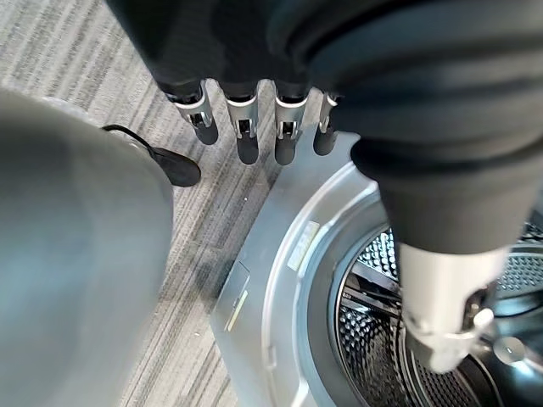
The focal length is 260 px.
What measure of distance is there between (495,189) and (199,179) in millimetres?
592

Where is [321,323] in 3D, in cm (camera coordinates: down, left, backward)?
(15.1, -6.6, -38.4)

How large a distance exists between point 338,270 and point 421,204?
1.198 feet

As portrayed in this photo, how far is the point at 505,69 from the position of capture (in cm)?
4.1

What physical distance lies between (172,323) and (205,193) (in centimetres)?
33.0

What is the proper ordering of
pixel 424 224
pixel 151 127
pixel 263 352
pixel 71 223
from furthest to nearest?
pixel 151 127
pixel 263 352
pixel 71 223
pixel 424 224

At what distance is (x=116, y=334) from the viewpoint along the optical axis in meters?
0.175

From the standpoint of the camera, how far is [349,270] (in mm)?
405

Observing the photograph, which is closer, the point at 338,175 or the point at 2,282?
the point at 2,282

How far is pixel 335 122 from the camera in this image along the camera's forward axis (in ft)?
0.223

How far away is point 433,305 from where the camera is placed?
7.2 cm

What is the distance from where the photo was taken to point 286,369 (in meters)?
0.378

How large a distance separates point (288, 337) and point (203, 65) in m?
0.394

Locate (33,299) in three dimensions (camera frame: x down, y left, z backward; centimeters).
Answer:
(3.5, 10.7, -11.7)

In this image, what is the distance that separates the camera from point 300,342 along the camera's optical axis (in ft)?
1.245

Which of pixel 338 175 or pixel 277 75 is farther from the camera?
pixel 338 175

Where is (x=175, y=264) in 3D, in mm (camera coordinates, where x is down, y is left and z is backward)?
(107, 240, -627)

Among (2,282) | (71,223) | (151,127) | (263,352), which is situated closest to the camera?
(2,282)

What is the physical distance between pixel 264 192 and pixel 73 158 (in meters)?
0.543

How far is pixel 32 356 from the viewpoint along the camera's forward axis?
12.0 cm

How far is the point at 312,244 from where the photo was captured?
436mm

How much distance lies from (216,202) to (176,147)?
14.9cm

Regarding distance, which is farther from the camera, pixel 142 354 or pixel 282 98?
pixel 142 354
